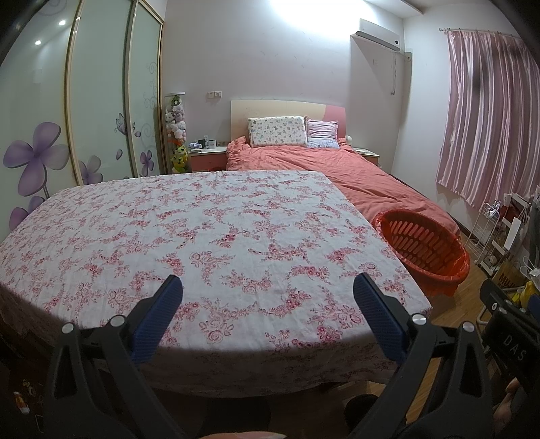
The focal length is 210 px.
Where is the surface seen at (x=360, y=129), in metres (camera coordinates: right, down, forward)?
(1.293, -1.287, 2.520)

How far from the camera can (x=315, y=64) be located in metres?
2.00

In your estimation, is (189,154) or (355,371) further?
(189,154)

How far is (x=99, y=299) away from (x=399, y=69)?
3766 mm

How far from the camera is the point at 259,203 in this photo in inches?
18.17

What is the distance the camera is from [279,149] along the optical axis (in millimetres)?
2030

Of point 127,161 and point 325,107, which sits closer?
point 127,161

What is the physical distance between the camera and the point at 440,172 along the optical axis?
1.92 meters

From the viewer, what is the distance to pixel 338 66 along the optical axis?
2.03 m

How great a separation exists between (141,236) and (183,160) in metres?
2.15

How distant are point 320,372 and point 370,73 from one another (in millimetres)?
3227

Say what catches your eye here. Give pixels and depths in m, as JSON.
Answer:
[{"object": "table", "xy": [203, 236], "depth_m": 0.348}, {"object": "basket", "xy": [424, 250], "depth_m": 0.476}]

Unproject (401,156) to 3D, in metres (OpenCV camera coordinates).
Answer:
(2.063, -1.005, 2.658)

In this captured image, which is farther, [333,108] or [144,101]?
[333,108]

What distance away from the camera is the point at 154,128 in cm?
190.4

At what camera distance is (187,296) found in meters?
0.24

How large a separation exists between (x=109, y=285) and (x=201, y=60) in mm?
2554

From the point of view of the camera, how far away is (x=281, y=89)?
2130 mm
